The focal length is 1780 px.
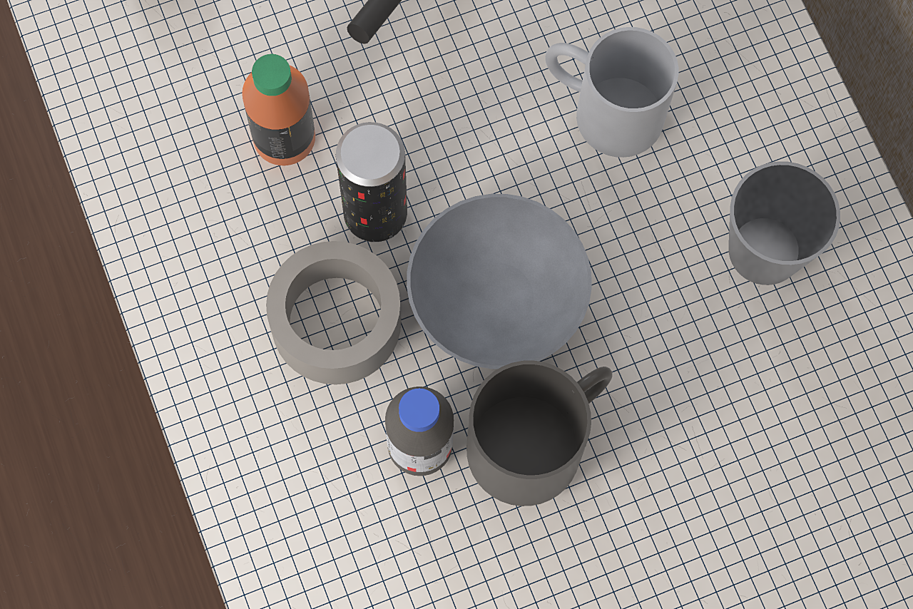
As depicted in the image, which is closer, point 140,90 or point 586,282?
point 586,282

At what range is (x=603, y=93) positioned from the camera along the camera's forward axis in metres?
1.515

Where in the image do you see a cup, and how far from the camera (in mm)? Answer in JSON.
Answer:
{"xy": [780, 221], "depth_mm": 1480}

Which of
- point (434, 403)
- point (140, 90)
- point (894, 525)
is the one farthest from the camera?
point (140, 90)

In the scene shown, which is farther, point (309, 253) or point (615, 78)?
point (615, 78)

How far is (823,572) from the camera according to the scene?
4.581 ft

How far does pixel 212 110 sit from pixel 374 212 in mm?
198

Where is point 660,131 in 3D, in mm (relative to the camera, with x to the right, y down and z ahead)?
(171, -145, 1493)

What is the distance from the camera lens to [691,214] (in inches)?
58.53

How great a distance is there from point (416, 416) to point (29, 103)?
3.624 ft

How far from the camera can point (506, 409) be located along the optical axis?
1.429m

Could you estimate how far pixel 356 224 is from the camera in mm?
1444

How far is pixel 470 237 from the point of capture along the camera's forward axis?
146.1cm

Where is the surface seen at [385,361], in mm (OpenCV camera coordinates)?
(-58, 47, 1443)

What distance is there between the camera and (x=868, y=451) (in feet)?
4.680

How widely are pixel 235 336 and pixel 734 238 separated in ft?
1.343

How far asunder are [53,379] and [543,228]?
0.885 meters

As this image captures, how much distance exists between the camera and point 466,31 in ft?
5.036

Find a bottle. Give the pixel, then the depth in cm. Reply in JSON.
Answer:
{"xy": [279, 111], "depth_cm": 140.2}
